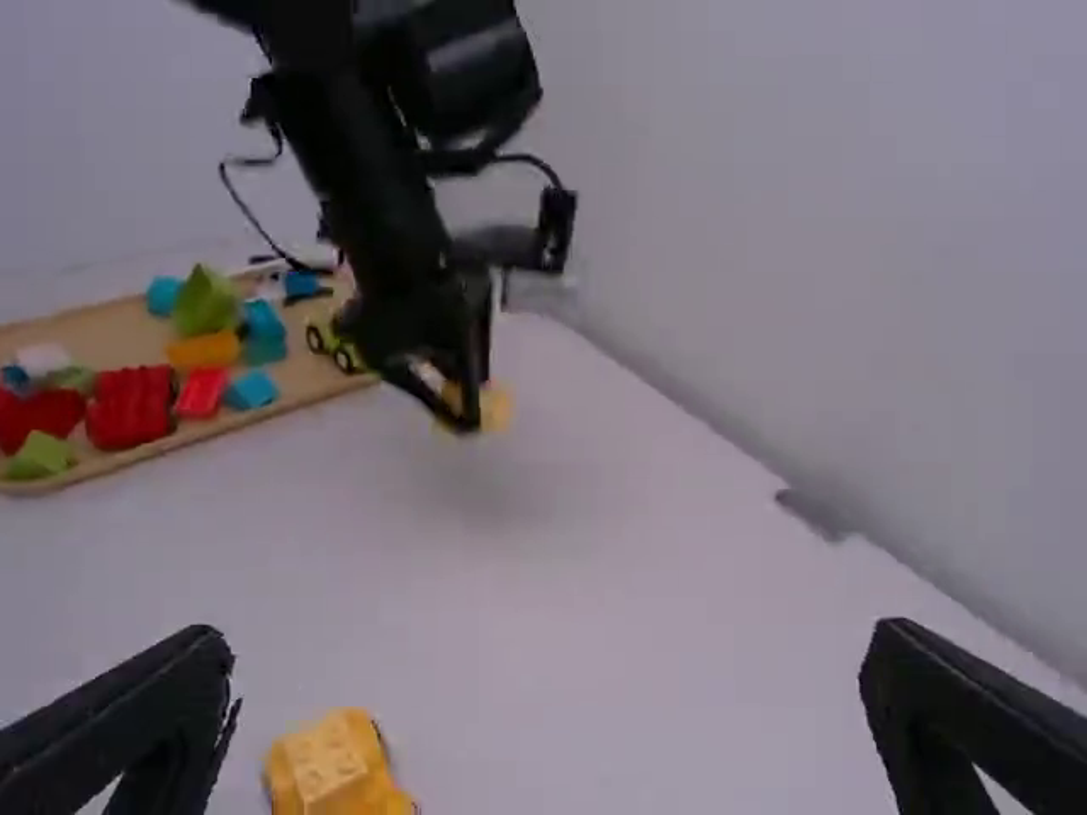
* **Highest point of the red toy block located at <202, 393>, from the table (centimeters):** 1.8
